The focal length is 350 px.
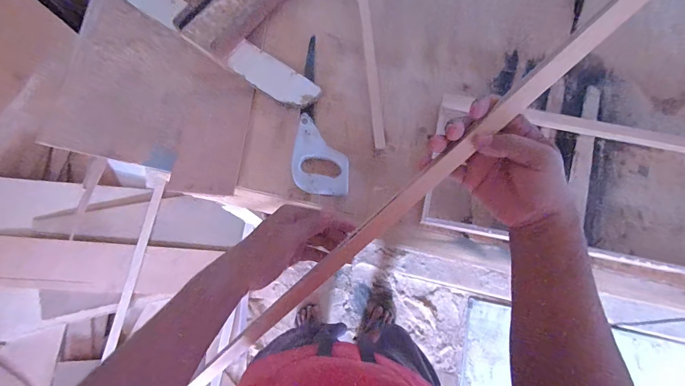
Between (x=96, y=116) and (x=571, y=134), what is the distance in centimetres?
156.2

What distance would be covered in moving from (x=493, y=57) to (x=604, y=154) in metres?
0.284

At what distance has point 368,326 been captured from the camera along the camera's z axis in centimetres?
131.6

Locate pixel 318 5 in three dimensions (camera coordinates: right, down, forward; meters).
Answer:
(-0.051, -0.400, 0.745)

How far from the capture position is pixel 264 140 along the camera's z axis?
72.1 centimetres

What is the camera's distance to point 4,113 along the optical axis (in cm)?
116.3

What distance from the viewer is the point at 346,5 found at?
742 mm

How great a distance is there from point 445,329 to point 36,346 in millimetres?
1391

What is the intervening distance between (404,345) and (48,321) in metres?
1.172

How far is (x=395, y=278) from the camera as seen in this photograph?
1.354 meters

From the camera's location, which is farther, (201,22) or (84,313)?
(84,313)

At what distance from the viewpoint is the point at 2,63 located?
125.9cm

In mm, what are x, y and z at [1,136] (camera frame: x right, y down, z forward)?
(-1145, -190, 1171)

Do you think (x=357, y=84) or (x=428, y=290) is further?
(x=428, y=290)

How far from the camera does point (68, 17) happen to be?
4.698 ft

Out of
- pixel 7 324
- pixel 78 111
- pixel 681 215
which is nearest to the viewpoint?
pixel 681 215

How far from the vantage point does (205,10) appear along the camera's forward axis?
704mm

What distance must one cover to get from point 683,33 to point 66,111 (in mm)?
1818

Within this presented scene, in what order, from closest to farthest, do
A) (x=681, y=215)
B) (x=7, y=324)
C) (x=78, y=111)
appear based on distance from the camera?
(x=681, y=215) < (x=7, y=324) < (x=78, y=111)

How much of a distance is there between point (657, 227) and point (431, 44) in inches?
21.77

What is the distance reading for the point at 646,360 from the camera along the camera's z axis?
125.0 centimetres

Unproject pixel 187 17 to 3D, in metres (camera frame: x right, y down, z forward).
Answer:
(-0.313, -0.353, 0.703)
